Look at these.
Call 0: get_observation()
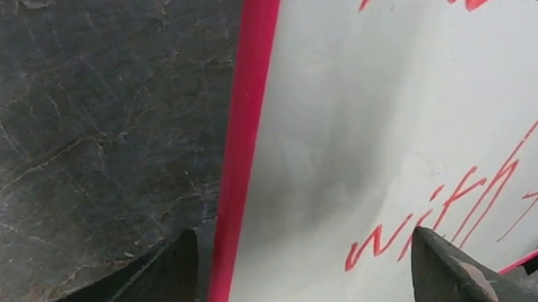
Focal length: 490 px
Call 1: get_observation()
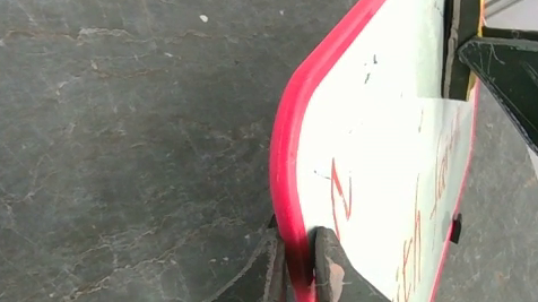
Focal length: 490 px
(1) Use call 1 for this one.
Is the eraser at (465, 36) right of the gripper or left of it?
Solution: right
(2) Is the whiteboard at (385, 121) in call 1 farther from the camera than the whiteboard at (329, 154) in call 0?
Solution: yes
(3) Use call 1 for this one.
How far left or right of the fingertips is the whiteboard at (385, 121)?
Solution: right 3.5 centimetres
